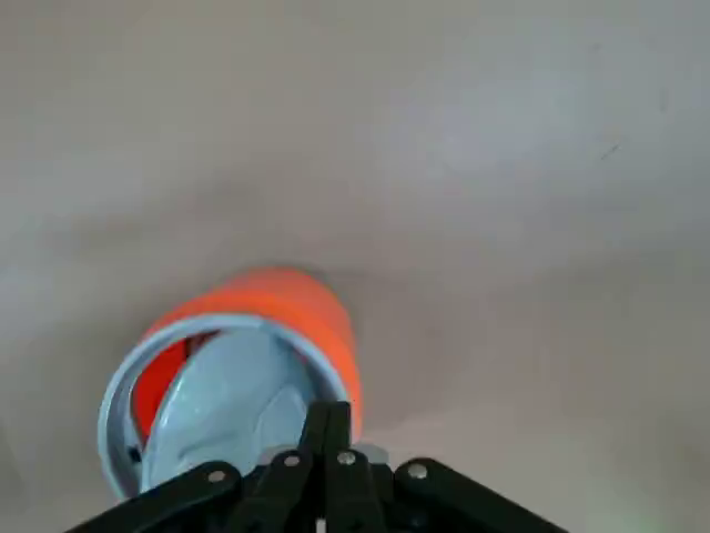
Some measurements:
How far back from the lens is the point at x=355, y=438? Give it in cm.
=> 42.5 cm from the camera.
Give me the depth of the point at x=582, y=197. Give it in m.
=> Roughly 0.475 m.
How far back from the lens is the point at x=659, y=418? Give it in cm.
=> Somewhere near 50.9 cm.
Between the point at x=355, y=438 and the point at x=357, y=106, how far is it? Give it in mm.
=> Straight line: 340 mm.
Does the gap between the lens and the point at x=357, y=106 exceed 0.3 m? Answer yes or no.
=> yes
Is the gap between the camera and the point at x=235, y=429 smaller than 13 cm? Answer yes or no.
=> no
